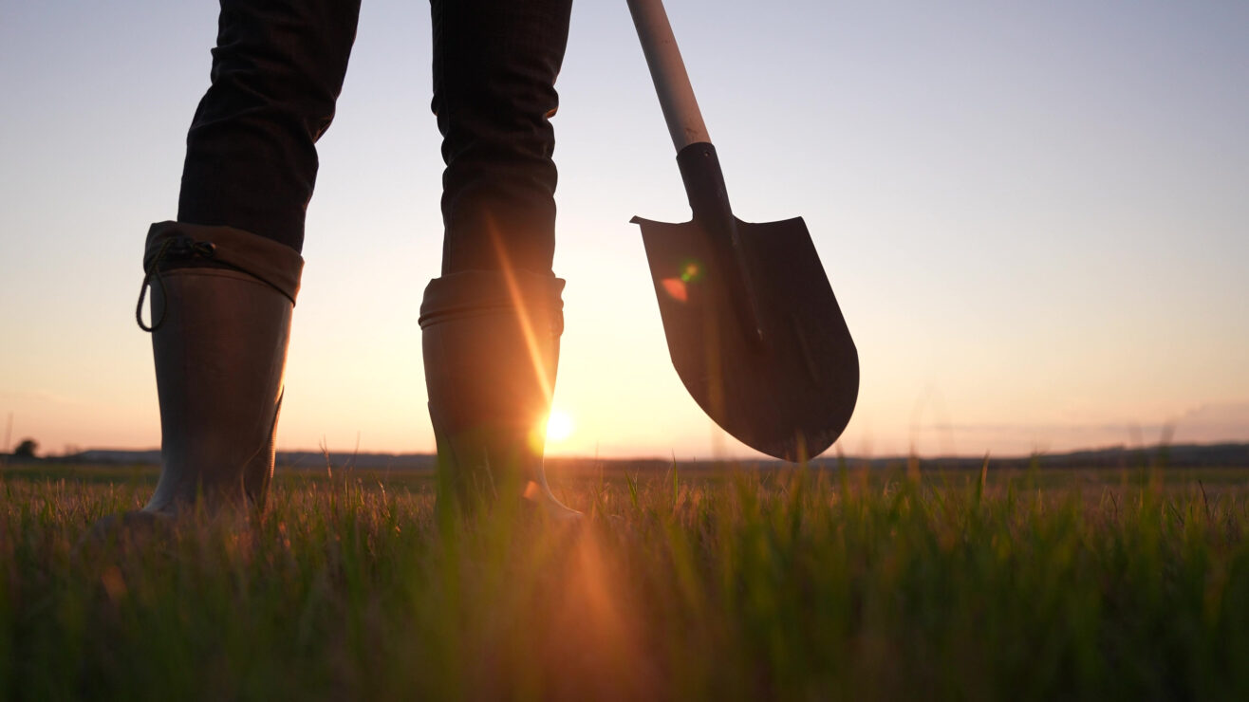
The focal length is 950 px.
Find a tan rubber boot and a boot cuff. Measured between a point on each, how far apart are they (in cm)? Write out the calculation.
Tan rubber boot: pixel (217, 360), depth ≈ 100.1 cm
Boot cuff: pixel (225, 252), depth ≈ 100.2 cm
Gap in the image plane ≈ 11.3 cm
Depth gap = 100.2 − 100.1 = 0.1 cm
Distance = √(gap in the image plane² + depth gap²) = √(11.3² + 0.1²) = 11.3 cm
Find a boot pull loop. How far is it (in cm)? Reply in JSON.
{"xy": [160, 280], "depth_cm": 99.5}
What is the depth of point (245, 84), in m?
1.017
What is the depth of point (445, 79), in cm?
113.5
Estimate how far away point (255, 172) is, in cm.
102.5
